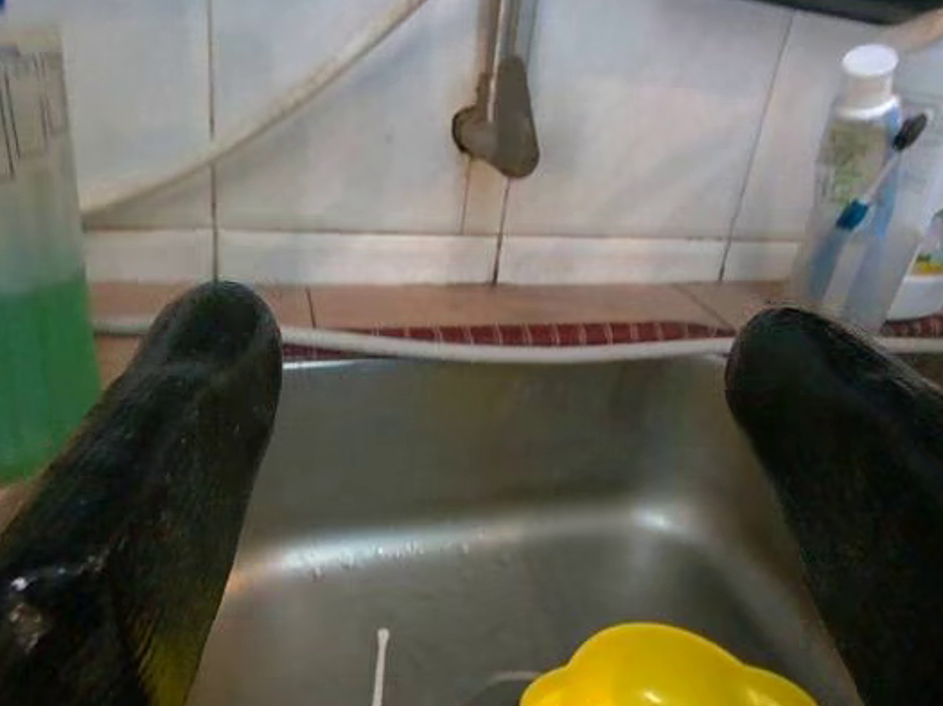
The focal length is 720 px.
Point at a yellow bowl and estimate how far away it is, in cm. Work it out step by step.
Position in the image: (670, 703)
Opposite edges: (537, 678), (785, 678)
Span in pixels = 785 - 537 = 248 px
True span ≈ 12.9 cm
Depth = focal length * true span / span in pixels = 720 * 12.9 / 248 = 37.5 cm
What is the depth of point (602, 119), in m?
0.495
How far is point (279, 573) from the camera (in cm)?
43.8
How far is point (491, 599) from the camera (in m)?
0.458
